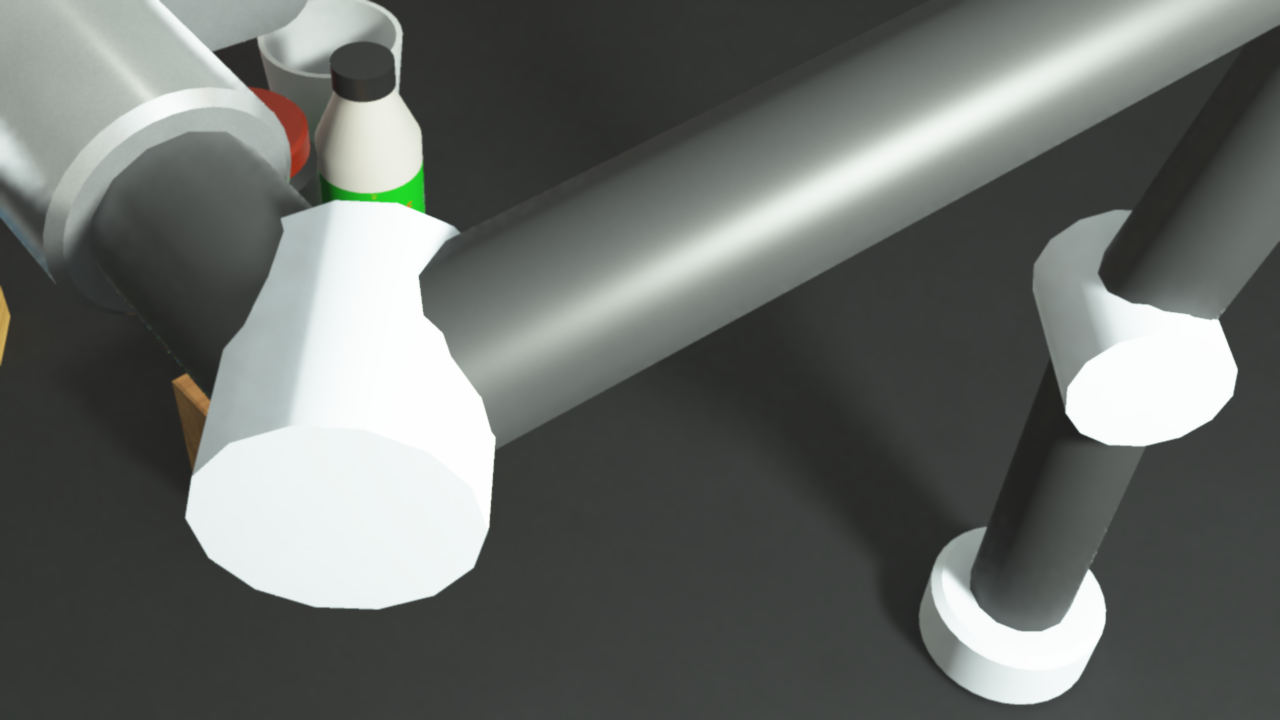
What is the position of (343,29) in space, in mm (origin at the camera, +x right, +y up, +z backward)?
(-158, 176, -819)

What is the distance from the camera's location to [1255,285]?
86.6cm

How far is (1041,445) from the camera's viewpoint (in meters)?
0.581

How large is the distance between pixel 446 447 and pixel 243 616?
0.419 meters

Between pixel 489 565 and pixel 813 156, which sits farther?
pixel 489 565

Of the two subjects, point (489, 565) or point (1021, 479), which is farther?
point (489, 565)

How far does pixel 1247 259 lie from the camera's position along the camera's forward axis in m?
0.498

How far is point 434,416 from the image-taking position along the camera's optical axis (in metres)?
0.288

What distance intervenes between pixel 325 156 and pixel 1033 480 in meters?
0.362

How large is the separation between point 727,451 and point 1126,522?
0.195m

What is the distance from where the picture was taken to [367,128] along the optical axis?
2.366ft

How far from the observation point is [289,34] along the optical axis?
2.649ft

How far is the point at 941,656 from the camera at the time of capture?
0.667m

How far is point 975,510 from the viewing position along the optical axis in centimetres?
73.9

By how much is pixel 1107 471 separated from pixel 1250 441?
249 mm

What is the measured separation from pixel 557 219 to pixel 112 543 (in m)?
0.451

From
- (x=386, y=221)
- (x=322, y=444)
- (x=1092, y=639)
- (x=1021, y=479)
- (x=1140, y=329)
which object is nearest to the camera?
(x=322, y=444)

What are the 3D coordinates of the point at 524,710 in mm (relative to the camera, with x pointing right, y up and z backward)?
(-49, -148, -648)

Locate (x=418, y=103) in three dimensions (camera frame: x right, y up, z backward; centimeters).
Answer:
(-13.4, 15.5, -93.1)

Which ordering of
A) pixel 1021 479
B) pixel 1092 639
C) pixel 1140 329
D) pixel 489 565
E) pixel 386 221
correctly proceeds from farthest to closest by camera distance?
1. pixel 489 565
2. pixel 1092 639
3. pixel 1021 479
4. pixel 1140 329
5. pixel 386 221

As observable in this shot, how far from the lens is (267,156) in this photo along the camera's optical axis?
0.357 m

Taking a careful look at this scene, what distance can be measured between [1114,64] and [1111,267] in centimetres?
18.9
